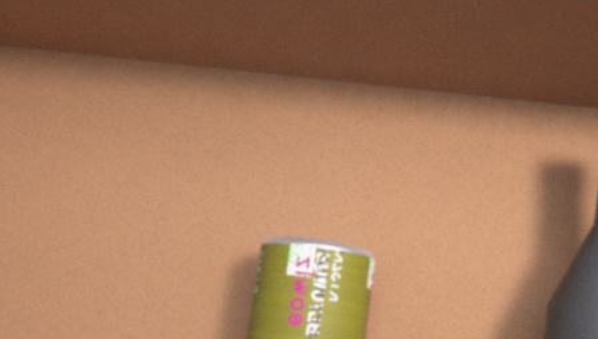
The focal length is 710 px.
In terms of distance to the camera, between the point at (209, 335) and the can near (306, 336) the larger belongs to the point at (209, 335).
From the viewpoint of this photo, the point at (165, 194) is 52.1 cm away.
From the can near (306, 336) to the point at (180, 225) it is 14.5 cm.
